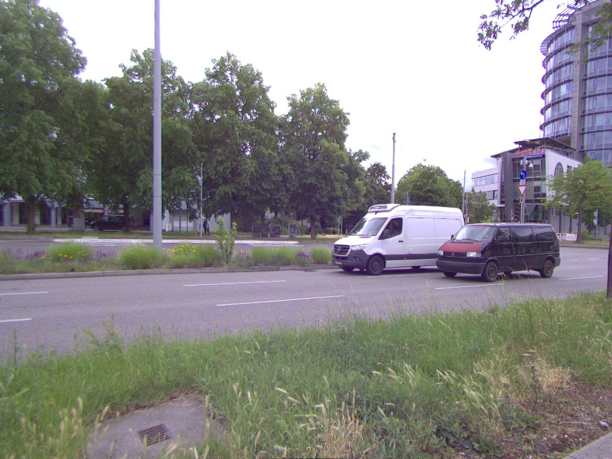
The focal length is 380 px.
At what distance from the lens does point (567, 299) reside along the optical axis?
6.98m

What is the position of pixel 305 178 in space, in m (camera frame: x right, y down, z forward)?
(0.00, -4.41, 33.64)

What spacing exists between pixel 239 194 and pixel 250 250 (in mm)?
18067

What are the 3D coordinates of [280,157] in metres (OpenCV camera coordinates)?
(-2.23, -6.20, 33.89)

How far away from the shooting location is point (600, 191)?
43.1m

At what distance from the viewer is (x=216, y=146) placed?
102 ft

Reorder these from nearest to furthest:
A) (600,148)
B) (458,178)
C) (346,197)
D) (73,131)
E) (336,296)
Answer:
(336,296), (73,131), (346,197), (458,178), (600,148)

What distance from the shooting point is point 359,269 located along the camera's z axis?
14.3m

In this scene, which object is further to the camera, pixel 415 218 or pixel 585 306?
pixel 415 218

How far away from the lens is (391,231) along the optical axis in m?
13.9

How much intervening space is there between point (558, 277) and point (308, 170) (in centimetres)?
2348

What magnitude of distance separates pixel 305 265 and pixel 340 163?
21929 millimetres

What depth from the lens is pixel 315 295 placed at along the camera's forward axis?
8362mm

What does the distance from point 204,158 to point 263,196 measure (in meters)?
5.77

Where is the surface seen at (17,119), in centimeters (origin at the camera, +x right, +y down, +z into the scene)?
(-1801, -658, 2397)

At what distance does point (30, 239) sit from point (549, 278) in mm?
25981

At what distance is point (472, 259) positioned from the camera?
1247cm

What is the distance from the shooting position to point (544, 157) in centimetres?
6210

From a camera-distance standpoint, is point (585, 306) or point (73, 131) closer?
point (585, 306)

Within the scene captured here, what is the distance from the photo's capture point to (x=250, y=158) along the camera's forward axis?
31108 millimetres

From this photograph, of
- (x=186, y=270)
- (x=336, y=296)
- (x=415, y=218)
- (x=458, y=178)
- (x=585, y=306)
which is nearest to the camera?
(x=585, y=306)

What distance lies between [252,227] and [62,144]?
61.8 ft

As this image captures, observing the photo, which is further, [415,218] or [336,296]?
[415,218]
